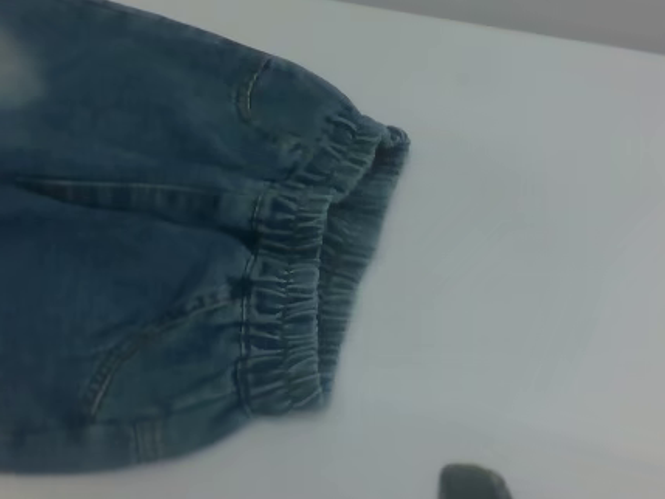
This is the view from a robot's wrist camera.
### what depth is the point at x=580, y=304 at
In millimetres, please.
Looks like 549 mm.

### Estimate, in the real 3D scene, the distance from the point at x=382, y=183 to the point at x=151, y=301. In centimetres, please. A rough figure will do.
approx 17 cm

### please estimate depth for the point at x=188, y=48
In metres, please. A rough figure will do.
Its depth is about 0.66 m.

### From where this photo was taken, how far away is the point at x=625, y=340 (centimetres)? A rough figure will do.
About 53 cm from the camera.

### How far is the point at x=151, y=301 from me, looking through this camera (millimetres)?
533 mm from the camera.

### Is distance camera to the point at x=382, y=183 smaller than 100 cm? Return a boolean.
true

